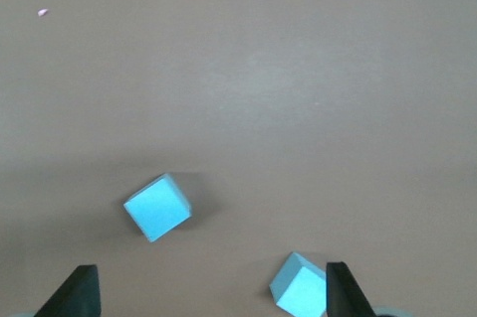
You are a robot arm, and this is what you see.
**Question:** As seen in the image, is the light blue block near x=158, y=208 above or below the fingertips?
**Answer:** above

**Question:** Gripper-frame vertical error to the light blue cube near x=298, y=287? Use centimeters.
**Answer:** 18.5 down

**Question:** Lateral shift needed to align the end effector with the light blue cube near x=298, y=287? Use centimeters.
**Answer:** 9.0 to the right

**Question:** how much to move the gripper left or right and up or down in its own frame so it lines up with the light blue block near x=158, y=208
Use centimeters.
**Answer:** 8.5 to the left and 7.5 down

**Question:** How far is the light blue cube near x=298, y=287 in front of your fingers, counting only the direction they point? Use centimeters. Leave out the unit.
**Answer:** 31.3

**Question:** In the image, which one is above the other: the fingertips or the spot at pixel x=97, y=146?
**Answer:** the spot at pixel x=97, y=146

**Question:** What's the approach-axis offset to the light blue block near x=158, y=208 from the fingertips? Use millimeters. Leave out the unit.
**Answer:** 304

